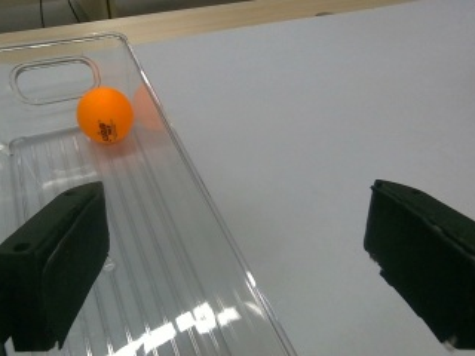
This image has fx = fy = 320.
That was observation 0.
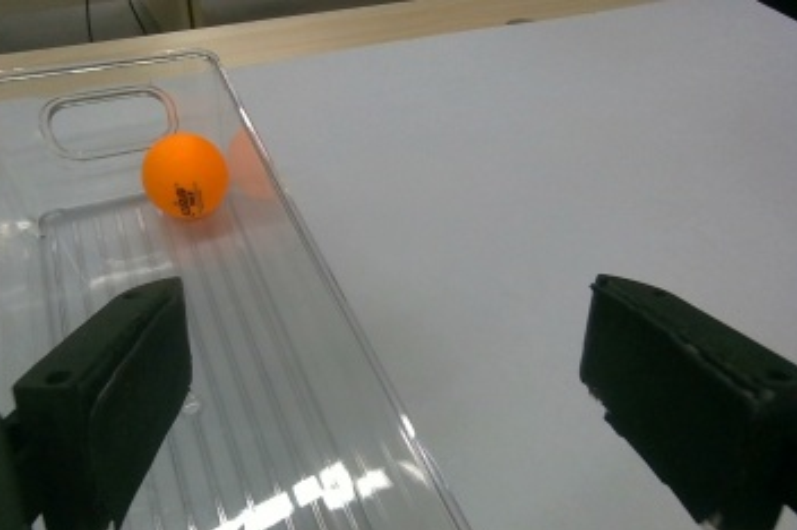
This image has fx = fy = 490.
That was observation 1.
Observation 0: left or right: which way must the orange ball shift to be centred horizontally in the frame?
Right

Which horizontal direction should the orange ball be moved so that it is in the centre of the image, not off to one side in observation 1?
Right

